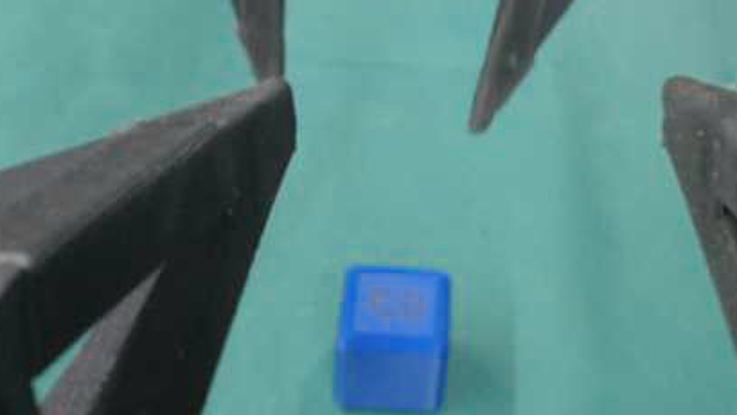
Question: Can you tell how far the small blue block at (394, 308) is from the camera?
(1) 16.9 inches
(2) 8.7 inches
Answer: (1) 16.9 inches

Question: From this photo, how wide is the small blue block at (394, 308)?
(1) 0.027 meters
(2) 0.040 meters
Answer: (2) 0.040 meters

